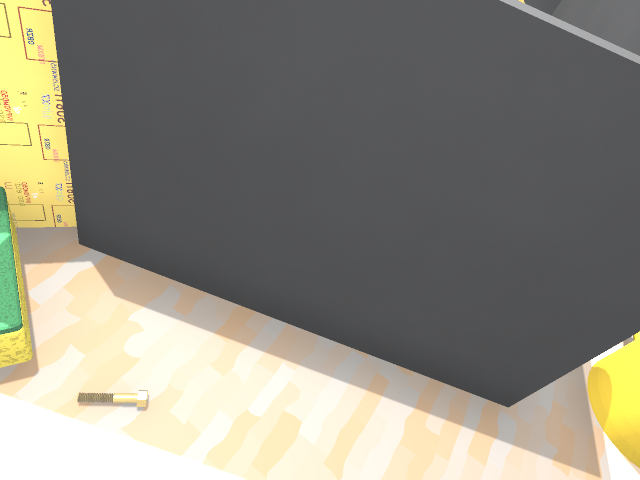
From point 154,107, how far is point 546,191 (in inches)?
6.66

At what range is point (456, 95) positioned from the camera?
0.174 metres

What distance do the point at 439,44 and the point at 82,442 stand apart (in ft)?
0.784

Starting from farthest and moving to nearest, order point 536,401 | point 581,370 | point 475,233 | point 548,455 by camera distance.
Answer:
point 581,370
point 536,401
point 548,455
point 475,233

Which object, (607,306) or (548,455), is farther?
(548,455)

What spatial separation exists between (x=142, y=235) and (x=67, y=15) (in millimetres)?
125

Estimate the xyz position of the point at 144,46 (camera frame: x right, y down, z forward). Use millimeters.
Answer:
(-69, -76, 188)

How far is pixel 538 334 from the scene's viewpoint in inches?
10.24

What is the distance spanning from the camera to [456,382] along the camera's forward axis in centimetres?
31.5

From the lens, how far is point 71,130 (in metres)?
0.230

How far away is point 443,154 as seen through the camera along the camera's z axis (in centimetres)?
19.2

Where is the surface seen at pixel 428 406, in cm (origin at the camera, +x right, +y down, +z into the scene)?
(6.9, 10.6, 30.4)

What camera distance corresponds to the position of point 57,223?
29.8 cm

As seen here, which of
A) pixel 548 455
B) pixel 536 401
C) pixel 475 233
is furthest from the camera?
pixel 536 401

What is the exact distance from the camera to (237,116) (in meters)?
0.202

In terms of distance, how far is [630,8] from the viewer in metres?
0.353

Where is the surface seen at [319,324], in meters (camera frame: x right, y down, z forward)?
(0.000, 0.053, 0.302)

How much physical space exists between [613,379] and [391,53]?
0.964 ft

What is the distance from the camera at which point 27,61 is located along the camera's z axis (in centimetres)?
21.3

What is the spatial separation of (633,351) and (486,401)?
0.110 m

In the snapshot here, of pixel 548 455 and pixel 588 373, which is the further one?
pixel 588 373

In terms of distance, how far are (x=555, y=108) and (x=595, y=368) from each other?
0.270 metres

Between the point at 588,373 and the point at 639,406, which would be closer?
the point at 639,406
